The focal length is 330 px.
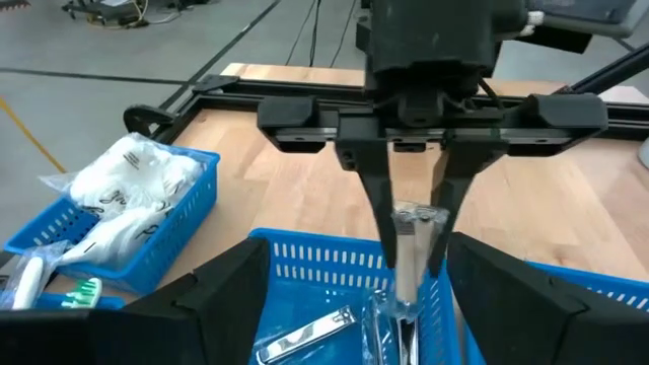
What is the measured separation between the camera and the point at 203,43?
10.388 ft

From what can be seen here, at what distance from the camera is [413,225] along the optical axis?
17.7 centimetres

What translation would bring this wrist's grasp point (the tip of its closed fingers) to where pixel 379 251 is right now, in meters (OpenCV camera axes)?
(0.030, 0.032, 0.144)

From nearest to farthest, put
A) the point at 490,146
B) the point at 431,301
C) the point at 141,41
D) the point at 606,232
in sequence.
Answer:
the point at 490,146, the point at 431,301, the point at 606,232, the point at 141,41

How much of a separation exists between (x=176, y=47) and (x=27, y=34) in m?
1.678

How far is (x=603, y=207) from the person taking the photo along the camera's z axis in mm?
353

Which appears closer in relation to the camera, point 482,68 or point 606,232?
point 482,68

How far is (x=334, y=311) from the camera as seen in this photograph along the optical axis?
26.7cm

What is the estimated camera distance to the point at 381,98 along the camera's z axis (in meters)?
0.174

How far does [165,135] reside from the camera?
1.435 ft

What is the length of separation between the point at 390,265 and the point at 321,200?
0.186 metres

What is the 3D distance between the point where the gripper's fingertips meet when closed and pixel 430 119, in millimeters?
85

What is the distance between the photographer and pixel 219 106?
1.677 feet

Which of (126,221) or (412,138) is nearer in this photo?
(412,138)

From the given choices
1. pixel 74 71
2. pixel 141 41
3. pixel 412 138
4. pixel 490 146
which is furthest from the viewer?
pixel 141 41

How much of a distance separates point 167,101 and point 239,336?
8.516 feet

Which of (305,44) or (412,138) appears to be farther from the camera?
(305,44)

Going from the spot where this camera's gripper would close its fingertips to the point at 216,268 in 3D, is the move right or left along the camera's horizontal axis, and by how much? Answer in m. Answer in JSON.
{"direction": "left", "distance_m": 0.036}

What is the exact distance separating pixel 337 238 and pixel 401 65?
15.5 centimetres

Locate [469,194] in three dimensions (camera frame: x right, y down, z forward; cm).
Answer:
(16.0, 1.0, 37.0)

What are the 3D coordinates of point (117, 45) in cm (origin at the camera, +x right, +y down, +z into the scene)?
(-203.5, -136.1, 314.6)

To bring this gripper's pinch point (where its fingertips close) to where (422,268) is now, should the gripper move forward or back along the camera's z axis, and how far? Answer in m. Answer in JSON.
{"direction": "forward", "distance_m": 0.073}

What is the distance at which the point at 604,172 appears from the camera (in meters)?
0.394

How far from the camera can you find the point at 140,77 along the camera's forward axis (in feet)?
8.560

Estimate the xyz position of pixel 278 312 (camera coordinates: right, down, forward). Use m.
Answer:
(-0.040, 0.104, 0.267)

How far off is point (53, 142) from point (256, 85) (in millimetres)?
2125

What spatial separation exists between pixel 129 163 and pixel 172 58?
309.9 cm
